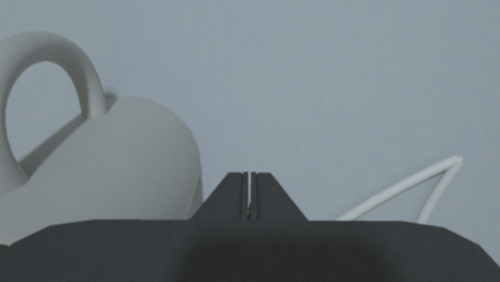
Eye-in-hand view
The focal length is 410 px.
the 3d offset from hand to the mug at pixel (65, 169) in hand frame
5.2 centimeters to the left; 1.5 centimeters up; 2.2 centimeters back.
